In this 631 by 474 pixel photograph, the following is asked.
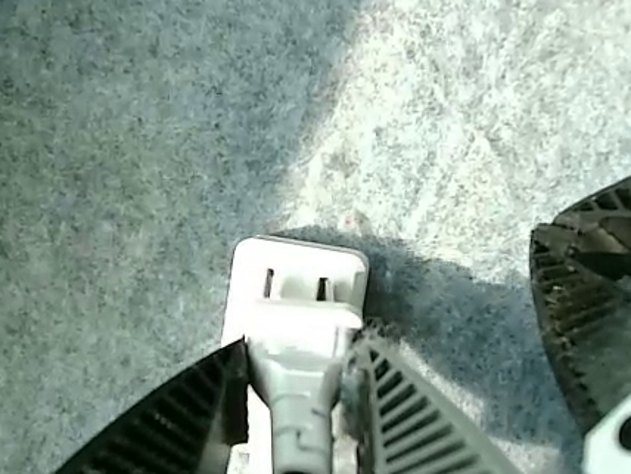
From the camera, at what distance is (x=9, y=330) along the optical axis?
180 millimetres

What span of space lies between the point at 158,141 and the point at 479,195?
0.079 meters

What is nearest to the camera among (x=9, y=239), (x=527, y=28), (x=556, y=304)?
(x=556, y=304)

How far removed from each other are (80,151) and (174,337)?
0.054 m

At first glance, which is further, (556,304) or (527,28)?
(527,28)

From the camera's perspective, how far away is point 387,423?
0.100 metres

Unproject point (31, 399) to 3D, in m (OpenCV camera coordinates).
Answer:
(-0.079, 0.045, 0.180)

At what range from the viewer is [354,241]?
0.161 meters

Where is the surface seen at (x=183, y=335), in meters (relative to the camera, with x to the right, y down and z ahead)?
(-0.034, 0.026, 0.171)

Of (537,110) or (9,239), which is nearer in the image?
(537,110)

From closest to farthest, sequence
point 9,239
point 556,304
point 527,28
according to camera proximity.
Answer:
1. point 556,304
2. point 527,28
3. point 9,239

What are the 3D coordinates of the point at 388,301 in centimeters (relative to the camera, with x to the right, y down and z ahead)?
(1.8, 1.6, 16.1)

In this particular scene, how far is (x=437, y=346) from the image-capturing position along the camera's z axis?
16.0 cm

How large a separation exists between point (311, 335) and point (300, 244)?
0.034 meters

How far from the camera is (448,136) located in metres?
0.155

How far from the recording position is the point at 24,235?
6.95 inches

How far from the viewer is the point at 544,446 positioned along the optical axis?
6.19 inches

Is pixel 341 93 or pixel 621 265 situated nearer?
pixel 621 265

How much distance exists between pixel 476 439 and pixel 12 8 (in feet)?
0.504

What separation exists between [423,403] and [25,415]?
0.127 metres

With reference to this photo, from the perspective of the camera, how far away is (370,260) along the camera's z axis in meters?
0.161

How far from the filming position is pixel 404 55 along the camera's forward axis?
0.509ft
